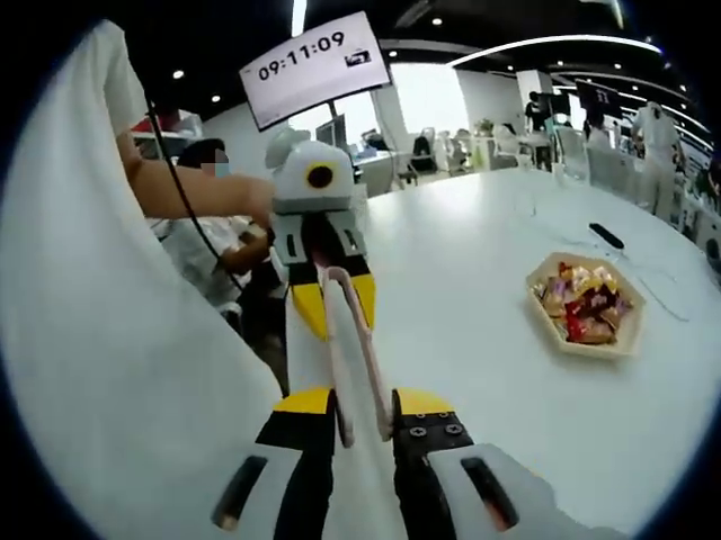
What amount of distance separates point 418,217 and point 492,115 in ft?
17.76

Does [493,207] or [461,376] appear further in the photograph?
[493,207]

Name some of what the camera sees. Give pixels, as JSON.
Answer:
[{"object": "clock screen", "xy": [314, 68]}]

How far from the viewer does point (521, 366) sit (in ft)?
0.67

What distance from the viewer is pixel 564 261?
0.28 m

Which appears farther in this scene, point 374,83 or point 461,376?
point 374,83

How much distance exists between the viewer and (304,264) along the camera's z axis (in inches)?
7.49

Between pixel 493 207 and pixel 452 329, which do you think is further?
pixel 493 207

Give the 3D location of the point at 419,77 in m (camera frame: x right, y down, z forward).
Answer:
(1.128, -4.172, 3.502)

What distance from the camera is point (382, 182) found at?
222.9cm

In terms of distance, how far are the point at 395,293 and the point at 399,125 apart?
15.933 feet

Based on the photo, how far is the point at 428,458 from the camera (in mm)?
56

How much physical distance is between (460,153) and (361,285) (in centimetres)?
454.4

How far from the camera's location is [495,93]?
11.495 ft

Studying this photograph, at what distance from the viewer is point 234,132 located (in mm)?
3275

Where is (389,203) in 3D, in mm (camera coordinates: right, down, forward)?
(80, -249, 752)

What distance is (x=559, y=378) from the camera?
17.2 cm

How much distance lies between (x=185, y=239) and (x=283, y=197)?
82.9 centimetres
